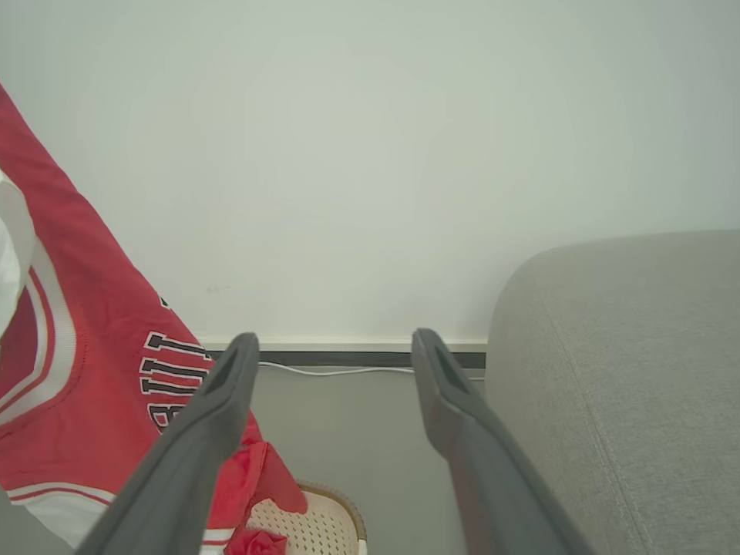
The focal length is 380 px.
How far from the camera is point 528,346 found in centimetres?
41.4

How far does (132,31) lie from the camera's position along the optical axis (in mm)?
575

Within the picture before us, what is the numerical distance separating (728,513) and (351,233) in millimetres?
596

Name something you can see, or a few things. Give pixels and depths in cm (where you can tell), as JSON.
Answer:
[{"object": "lifted jersey", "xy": [91, 338]}, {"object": "basket", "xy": [331, 525], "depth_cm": 45.6}]

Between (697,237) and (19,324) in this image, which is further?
(697,237)

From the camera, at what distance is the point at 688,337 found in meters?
0.314

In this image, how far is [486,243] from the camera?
2.273ft

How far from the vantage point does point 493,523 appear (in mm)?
60

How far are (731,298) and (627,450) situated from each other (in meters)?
0.186

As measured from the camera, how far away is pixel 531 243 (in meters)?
0.683

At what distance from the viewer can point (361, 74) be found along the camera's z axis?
1.896 ft

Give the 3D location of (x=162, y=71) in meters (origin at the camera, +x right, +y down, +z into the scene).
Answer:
(-0.337, -0.335, 0.602)

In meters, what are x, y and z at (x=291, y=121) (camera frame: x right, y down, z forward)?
(-0.128, -0.251, 0.622)

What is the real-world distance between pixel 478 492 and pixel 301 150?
2.117ft

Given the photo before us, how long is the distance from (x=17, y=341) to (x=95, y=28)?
0.636 m

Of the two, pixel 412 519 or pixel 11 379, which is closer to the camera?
pixel 11 379

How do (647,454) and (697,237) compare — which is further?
(697,237)

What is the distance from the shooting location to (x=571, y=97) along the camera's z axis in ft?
1.855
